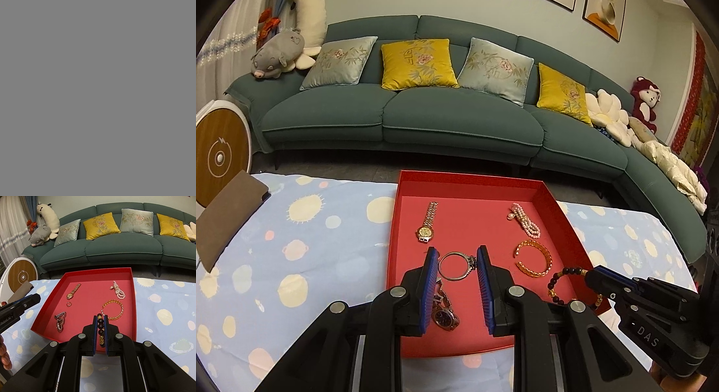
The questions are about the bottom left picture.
> I'm trying to figure out if the spot at (x=71, y=226) or the spot at (x=84, y=307) is closer to the camera. Which?
spot at (x=84, y=307)
> Need depth of the spot at (x=78, y=341) from the camera. Report lengths in m. Roughly is fine.
0.07
> By what amount is the spot at (x=117, y=279) deeper than the spot at (x=95, y=304) in m? Roughly is fine.
0.05
> Is the spot at (x=87, y=352) less than 0.1 metres from the camera?
Yes.
> What is the depth value of the spot at (x=104, y=243) in m? Roughly is fine.
0.76
